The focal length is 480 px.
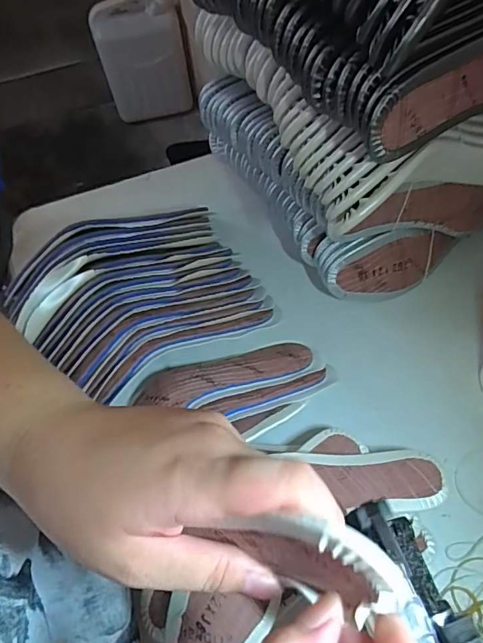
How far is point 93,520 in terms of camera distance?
0.179 m

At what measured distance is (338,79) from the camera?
0.307m

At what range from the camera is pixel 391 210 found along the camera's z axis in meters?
0.437

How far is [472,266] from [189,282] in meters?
0.297

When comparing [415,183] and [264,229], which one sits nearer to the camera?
[415,183]

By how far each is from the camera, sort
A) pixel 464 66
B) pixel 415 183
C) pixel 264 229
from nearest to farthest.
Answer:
pixel 464 66 → pixel 415 183 → pixel 264 229

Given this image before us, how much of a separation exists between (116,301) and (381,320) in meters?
0.264

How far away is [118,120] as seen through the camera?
1763mm

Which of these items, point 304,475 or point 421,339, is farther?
point 421,339

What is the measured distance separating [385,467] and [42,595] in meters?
0.260

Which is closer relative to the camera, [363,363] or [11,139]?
[363,363]

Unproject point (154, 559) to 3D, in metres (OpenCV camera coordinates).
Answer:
(-0.034, 0.093, 0.181)

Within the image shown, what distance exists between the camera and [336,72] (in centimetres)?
30.7

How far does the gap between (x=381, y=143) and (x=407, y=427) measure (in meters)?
0.255

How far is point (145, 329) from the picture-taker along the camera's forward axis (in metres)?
0.446

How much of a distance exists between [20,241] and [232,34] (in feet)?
1.069

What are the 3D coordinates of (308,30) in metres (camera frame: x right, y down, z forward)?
(0.043, -0.178, 0.313)

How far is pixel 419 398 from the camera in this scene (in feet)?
1.467

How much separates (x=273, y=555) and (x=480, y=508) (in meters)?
0.302

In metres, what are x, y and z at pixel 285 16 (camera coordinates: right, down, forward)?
(0.029, -0.190, 0.321)

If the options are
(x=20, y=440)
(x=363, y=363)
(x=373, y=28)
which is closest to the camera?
(x=20, y=440)

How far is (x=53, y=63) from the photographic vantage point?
1.647 m

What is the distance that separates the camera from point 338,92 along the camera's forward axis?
1.016ft
